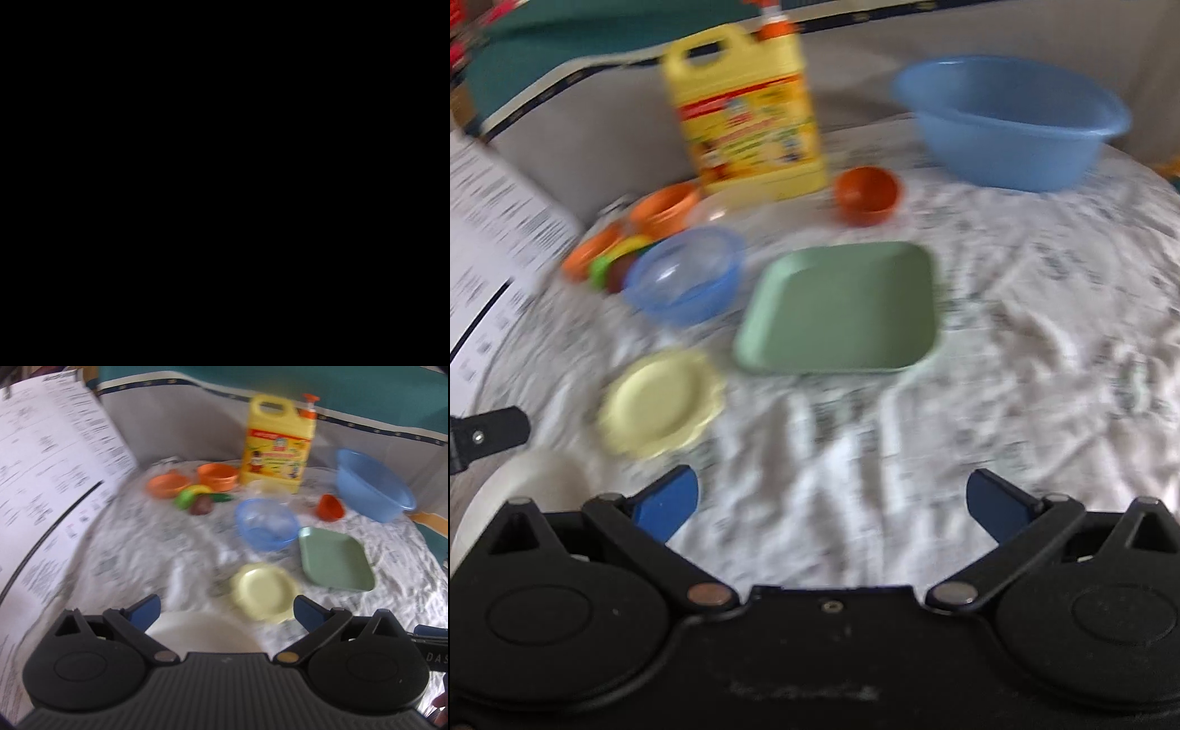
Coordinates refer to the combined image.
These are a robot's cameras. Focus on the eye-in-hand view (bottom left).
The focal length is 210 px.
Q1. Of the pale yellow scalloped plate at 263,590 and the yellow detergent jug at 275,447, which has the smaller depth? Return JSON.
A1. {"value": "pale yellow scalloped plate"}

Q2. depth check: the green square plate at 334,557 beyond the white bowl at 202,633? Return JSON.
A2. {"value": true}

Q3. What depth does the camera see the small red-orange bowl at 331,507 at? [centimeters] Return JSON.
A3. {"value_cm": 41.9}

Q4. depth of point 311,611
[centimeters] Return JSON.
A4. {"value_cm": 11.0}

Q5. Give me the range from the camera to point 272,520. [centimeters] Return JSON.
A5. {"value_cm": 38.8}

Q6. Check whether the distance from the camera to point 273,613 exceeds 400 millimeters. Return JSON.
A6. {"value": false}

